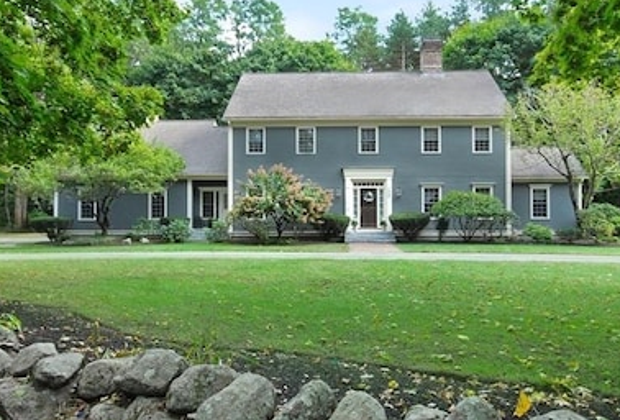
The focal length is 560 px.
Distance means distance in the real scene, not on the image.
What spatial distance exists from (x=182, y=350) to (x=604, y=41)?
5.76 m

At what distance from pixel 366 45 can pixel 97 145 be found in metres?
41.9

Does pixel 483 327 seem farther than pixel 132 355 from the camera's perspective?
Yes

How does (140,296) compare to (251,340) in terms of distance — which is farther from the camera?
(140,296)

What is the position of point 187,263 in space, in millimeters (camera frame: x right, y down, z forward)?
(-2630, 1144, 12345)

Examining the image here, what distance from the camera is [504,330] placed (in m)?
5.65

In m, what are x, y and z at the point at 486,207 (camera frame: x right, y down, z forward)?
(6.54, -0.10, 20.46)

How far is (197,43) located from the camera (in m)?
42.7

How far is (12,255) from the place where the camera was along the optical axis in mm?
15129

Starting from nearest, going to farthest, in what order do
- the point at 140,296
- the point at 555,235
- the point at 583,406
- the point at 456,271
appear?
1. the point at 583,406
2. the point at 140,296
3. the point at 456,271
4. the point at 555,235

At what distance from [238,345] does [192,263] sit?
7.49 metres

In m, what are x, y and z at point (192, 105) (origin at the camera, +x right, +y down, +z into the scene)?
(-7.68, -6.89, 37.07)

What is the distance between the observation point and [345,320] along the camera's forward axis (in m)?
6.16

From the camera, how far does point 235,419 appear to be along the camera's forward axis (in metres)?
2.98

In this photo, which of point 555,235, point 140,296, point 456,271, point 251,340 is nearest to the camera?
point 251,340

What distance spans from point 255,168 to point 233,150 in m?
1.26

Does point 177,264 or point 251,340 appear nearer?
point 251,340

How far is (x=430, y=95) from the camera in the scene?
78.4 feet

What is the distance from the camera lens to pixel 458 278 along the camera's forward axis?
9801 millimetres

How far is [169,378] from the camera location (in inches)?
135

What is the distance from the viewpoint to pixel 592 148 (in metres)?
19.6

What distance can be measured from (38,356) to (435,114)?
817 inches

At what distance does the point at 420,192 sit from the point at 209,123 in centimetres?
1147
